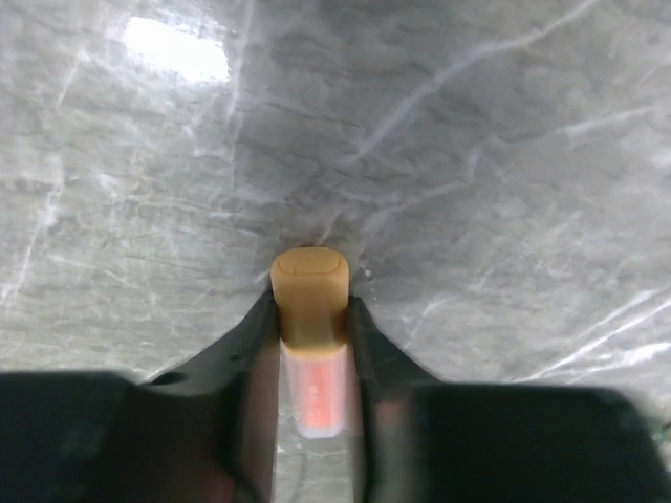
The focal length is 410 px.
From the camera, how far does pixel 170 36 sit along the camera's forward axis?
92mm

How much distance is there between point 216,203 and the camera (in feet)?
0.403

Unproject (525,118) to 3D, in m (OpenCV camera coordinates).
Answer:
(0.051, -0.036, 0.109)

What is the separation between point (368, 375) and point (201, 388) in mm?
30

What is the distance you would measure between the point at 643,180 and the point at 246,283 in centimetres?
13.1

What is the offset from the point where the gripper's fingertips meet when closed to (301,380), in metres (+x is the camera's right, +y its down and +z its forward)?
(-0.006, 0.029, 0.002)

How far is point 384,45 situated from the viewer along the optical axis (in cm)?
9.5

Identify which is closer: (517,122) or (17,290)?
(517,122)

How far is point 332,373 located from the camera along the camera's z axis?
149mm

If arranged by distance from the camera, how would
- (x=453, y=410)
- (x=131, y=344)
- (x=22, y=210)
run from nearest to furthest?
(x=453, y=410) < (x=22, y=210) < (x=131, y=344)

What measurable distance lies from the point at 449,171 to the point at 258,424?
0.084m

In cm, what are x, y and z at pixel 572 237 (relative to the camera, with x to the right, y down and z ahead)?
(8.1, -0.6, 13.8)

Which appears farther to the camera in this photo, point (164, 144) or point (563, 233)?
point (563, 233)

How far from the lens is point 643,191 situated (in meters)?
0.126

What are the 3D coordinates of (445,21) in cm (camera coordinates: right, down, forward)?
(2.5, -5.3, 9.2)

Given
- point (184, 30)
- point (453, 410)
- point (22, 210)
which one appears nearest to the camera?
point (453, 410)

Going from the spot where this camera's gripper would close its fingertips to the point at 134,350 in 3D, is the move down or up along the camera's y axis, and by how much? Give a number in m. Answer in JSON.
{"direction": "down", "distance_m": 0.022}

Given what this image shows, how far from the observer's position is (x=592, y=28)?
9.5 cm

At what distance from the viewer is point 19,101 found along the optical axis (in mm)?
100

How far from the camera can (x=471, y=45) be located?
96 mm

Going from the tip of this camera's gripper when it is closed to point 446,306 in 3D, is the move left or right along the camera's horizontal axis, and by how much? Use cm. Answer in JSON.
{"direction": "right", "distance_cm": 4.9}

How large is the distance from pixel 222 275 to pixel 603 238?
0.430 feet

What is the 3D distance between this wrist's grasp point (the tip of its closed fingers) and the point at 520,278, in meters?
0.075

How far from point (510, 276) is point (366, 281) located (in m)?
0.053

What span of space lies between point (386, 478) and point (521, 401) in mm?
23

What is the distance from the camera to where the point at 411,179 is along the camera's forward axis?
0.394 ft

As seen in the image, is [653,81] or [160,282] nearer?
[653,81]
